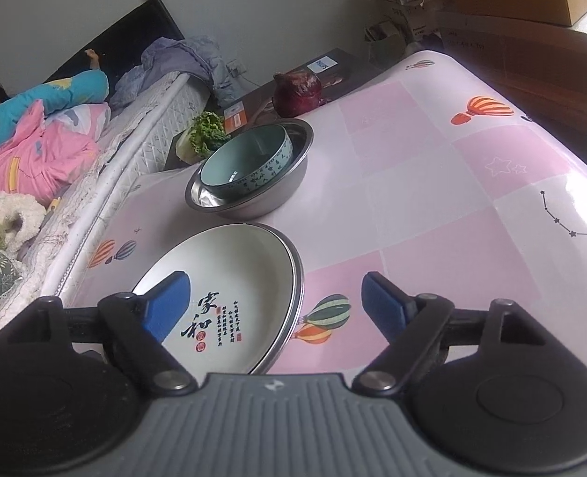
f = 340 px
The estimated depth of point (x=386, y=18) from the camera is 152.7 cm.
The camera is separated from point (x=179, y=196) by 52.4 cm.
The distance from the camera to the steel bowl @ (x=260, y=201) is 35.8 cm.
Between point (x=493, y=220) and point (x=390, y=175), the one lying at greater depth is point (x=390, y=175).
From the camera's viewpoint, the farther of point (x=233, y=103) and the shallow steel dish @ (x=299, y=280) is point (x=233, y=103).
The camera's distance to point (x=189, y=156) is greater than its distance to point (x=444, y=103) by 28.9 cm.
